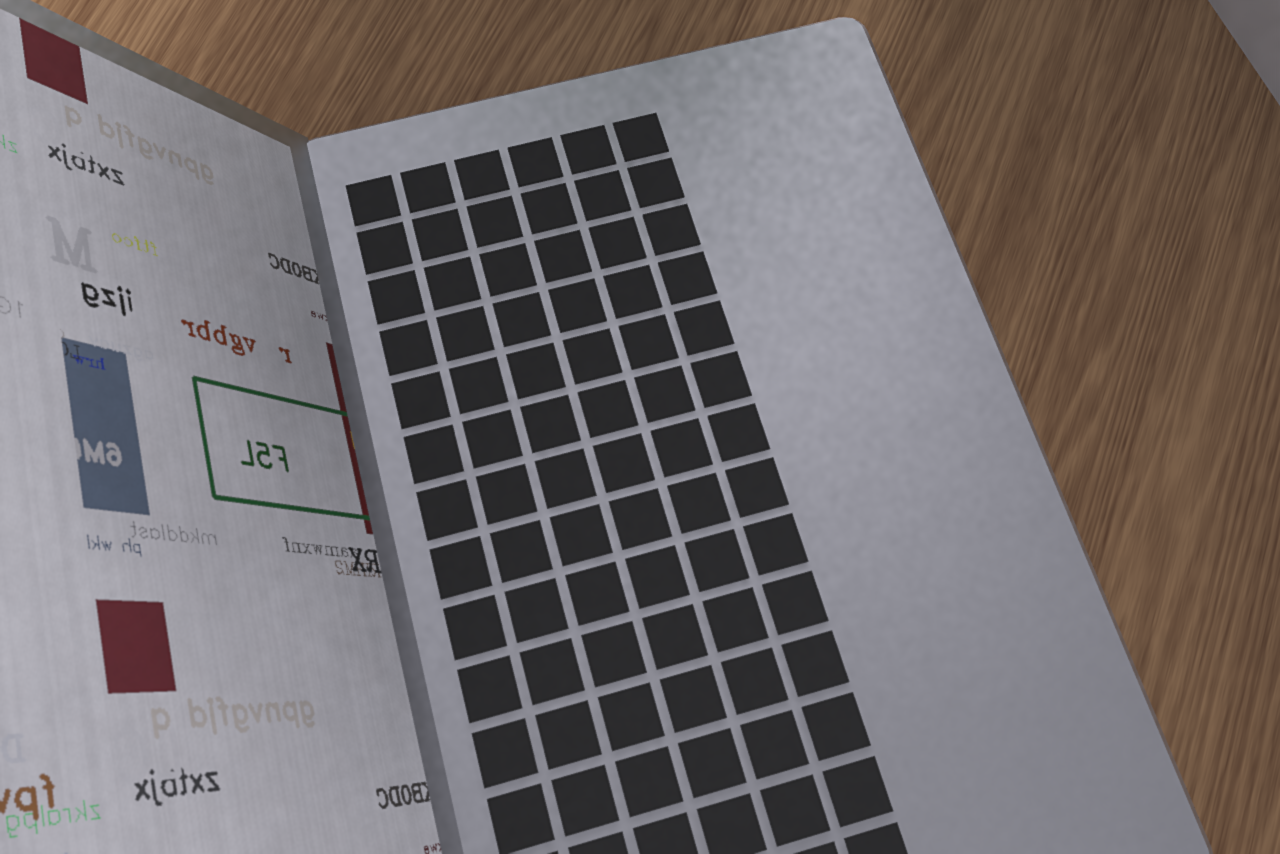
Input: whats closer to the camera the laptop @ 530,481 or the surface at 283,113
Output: the laptop @ 530,481
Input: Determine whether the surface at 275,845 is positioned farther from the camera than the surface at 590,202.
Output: nope
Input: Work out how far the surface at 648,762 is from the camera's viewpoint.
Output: 34.7 centimeters
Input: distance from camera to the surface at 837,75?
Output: 43.1 centimeters
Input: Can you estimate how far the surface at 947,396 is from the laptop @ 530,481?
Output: 13.7 centimeters
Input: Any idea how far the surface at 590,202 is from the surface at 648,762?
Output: 18.6 centimeters
